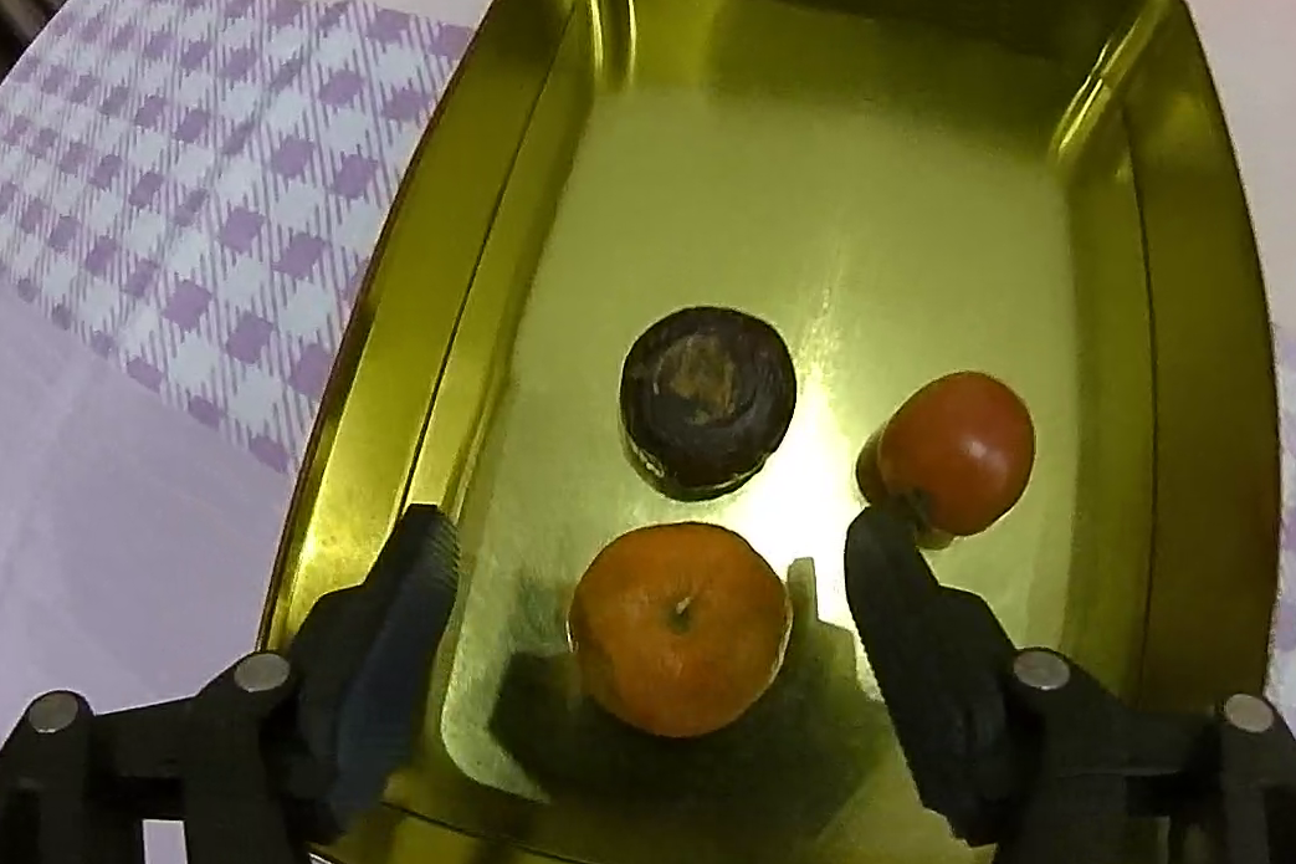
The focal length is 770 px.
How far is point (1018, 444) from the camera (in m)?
0.137
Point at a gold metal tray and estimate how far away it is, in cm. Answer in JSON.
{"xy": [1204, 175], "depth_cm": 14.8}
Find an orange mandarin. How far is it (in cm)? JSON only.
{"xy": [682, 629], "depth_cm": 12.1}
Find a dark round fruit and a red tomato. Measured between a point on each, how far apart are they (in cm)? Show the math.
Dark round fruit: pixel (707, 387), depth ≈ 14.9 cm
Red tomato: pixel (962, 449), depth ≈ 13.5 cm
Gap in the image plane ≈ 4.9 cm
Depth gap = 14.9 − 13.5 = 1.4 cm
Distance = √(gap in the image plane² + depth gap²) = √(4.9² + 1.4²) = 5.1 cm
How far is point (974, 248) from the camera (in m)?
0.182
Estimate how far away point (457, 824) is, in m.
0.134
